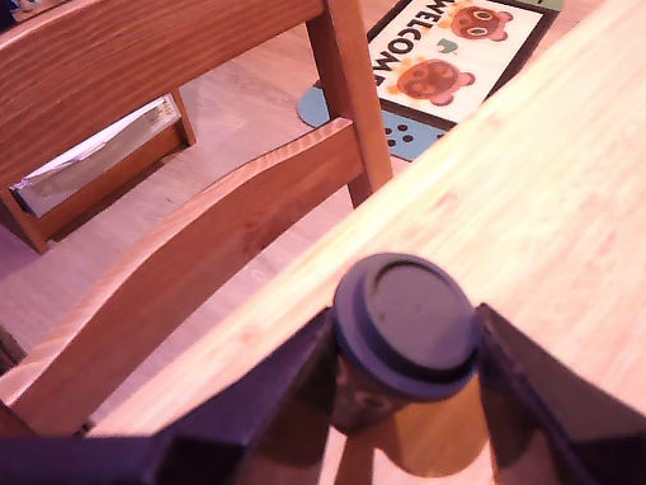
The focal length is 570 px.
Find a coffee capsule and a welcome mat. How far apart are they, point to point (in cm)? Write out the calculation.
Coffee capsule: pixel (406, 318), depth ≈ 12.0 cm
Welcome mat: pixel (441, 51), depth ≈ 152.8 cm
Gap in the image plane ≈ 44.2 cm
Depth gap = 152.8 - 12.0 = 140.8 cm
Straight-line distance = √(gap in the image plane² + depth gap²) = √(44.2² + 140.8²) = 147.6 cm
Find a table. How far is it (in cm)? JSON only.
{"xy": [631, 179], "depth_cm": 21.2}
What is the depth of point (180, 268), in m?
0.36
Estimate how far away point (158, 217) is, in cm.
115.6
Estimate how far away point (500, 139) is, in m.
0.23
